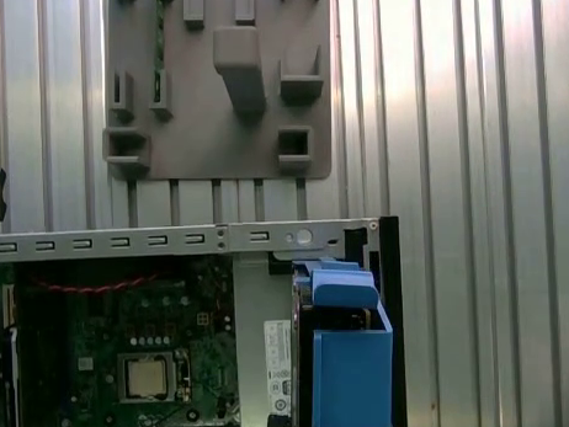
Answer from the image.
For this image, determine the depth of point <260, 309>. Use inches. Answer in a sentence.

Measured from the camera, point <260, 309> is 11.8 inches away.

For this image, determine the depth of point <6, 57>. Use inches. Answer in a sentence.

Measured from the camera, point <6, 57> is 18.3 inches away.

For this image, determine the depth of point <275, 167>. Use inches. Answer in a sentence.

Measured from the camera, point <275, 167> is 18.0 inches away.

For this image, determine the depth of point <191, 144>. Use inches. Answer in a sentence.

Measured from the camera, point <191, 144> is 17.9 inches away.

